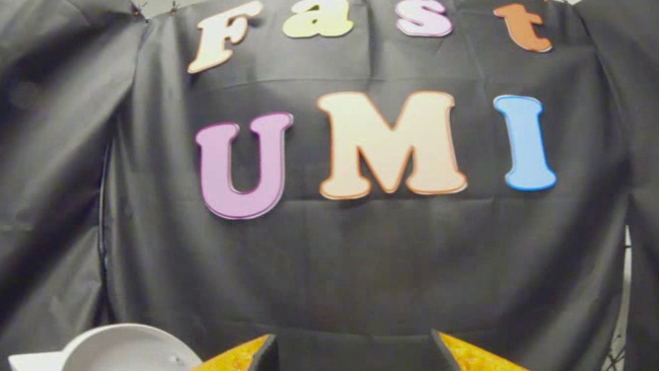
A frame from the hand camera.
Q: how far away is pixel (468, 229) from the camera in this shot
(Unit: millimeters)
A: It's roughly 690 mm from the lens.
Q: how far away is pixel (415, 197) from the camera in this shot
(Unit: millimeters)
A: It's roughly 723 mm from the lens.
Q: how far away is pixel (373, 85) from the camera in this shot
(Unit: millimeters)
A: It's roughly 816 mm from the lens.
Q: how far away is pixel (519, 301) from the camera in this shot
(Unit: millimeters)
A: It's roughly 634 mm from the lens.
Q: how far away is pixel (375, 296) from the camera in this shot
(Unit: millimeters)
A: It's roughly 691 mm from the lens.
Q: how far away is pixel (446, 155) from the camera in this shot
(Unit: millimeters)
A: It's roughly 734 mm from the lens.
